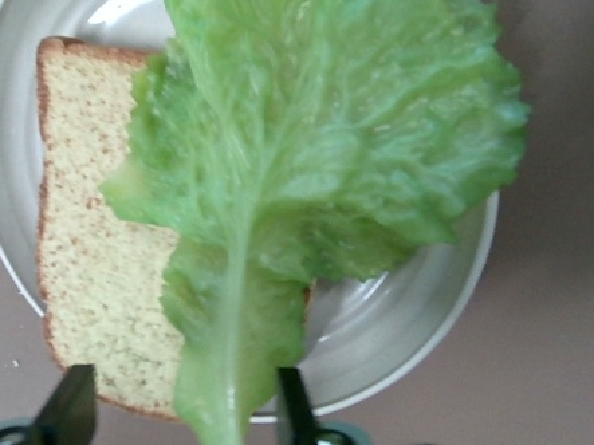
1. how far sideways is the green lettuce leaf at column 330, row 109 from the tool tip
right by 4.2 centimetres
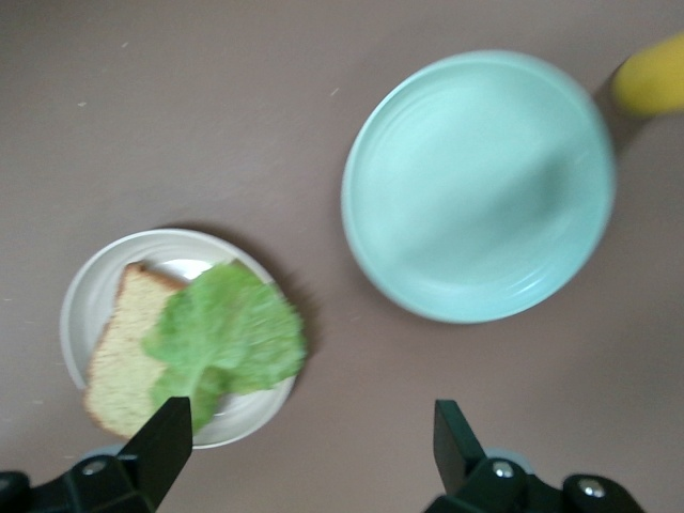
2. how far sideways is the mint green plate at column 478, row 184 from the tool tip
right by 11.8 centimetres
